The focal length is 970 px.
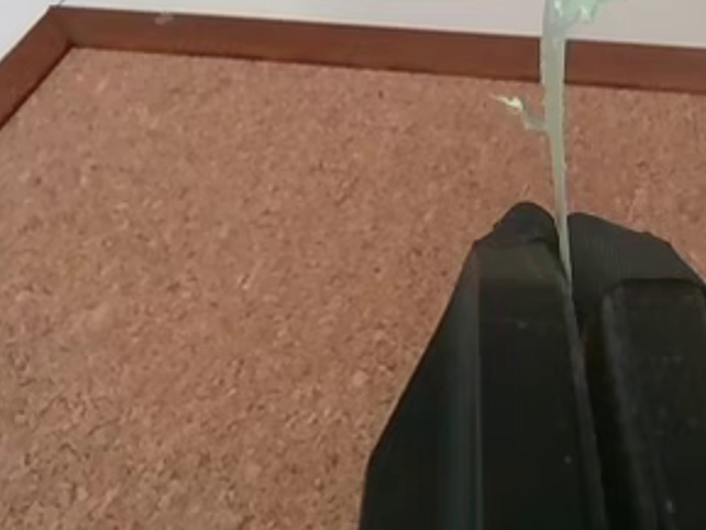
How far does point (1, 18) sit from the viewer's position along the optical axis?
352 millimetres

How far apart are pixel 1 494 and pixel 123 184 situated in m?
0.086

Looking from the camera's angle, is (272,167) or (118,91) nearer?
(272,167)

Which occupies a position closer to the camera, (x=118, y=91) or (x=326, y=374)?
(x=326, y=374)

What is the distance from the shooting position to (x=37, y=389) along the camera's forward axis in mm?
213

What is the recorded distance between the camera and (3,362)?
21.9cm

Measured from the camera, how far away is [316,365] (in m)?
0.203

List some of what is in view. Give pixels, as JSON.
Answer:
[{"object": "green note", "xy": [555, 94]}]

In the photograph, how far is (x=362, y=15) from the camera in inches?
12.37

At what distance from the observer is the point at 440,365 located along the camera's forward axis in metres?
0.069

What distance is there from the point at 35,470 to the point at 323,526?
0.195 feet

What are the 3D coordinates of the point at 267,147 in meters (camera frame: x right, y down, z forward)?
(-0.022, -0.031, 0.255)

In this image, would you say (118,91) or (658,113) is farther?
(118,91)

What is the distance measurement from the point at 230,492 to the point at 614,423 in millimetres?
133

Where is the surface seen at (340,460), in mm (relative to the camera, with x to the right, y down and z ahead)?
(-2, 36, 187)

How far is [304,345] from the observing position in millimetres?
207

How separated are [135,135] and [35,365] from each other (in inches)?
2.99

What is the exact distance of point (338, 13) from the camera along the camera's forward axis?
1.043 ft
